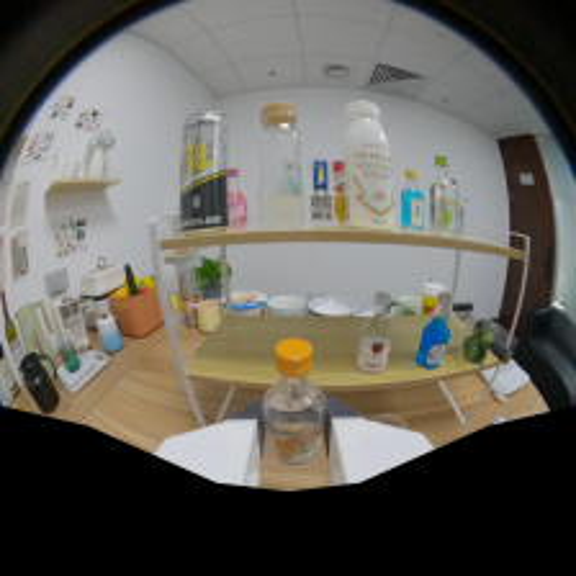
<question>How far does the camera sit from the bottle at [294, 410]? (in meters) Roughly is fine.</question>
<answer>Around 0.10 m.</answer>
<question>Determine the additional camera distance of the point at [240, 135] over the two-tier wooden shelf at [335, 240]. (in meters) Roughly is fine.</question>
<answer>1.56 m more distance.</answer>
<question>From the camera, how far is the point at [273, 196]? (in meters) Roughly is fine.</question>
<answer>0.20 m.</answer>
<question>For this image, is the point at [441, 307] less than 0.11 m away from the camera?</question>
<answer>No.</answer>
